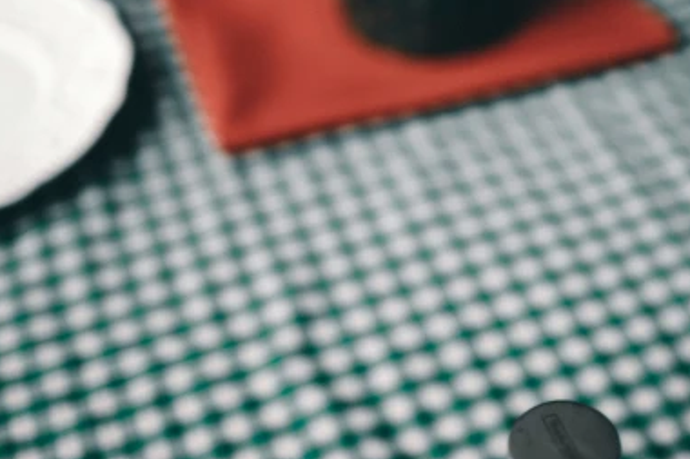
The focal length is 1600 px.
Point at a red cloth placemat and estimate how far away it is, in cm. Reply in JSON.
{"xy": [342, 77], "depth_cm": 88.3}
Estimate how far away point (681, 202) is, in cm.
83.0
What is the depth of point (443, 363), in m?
0.752
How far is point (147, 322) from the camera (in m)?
0.769
